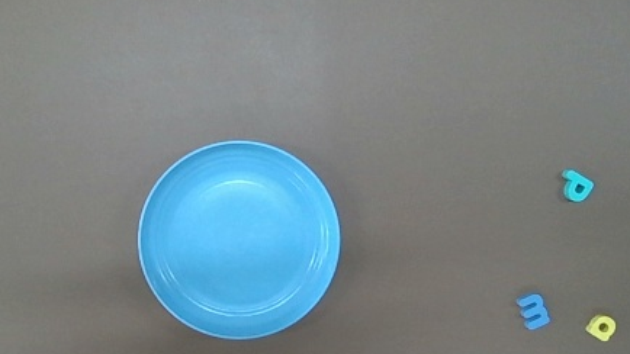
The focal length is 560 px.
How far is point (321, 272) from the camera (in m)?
0.560
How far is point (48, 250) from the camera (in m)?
0.573
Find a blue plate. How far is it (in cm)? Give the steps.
Location: (240, 221)
Edges: (168, 310), (309, 170)
Size in pixels = √((309 - 168)² + (310 - 170)²) = 199 px
Physical size ≈ 19.6 cm
Distance = focal length · physical size / size in pixels = 560 · 19.6 / 199 = 55.2 cm
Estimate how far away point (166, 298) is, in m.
0.560
